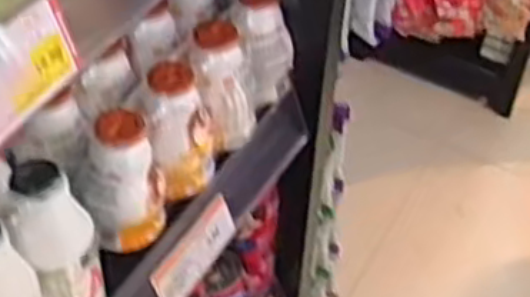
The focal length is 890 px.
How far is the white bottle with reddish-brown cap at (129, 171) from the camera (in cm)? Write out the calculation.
Endpoints: (100, 113), (144, 248)
Real size ≈ 9.7 cm
Size in the image = √((144 - 100)² + (248 - 113)²) = 142 px
Depth = focal length · real size / size in the image = 890 · 9.7 / 142 = 60.8 cm
